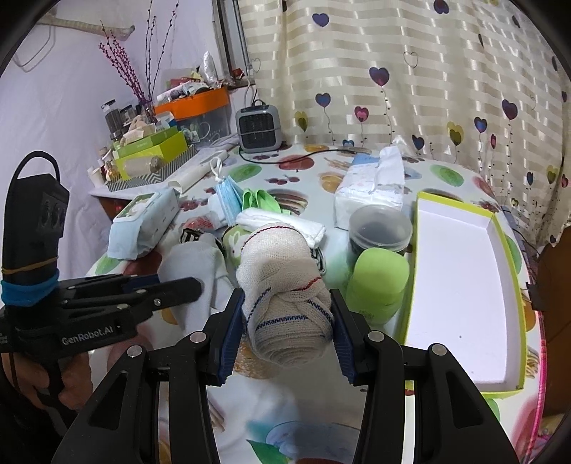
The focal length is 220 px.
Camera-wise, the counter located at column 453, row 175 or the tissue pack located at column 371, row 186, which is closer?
The tissue pack
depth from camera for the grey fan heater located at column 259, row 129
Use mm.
Approx. 533 mm
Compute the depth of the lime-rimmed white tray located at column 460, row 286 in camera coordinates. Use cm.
Approx. 19.6 cm
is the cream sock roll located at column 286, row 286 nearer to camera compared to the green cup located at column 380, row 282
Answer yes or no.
Yes
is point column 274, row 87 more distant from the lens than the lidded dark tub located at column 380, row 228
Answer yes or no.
Yes
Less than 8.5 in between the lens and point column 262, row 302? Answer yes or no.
Yes
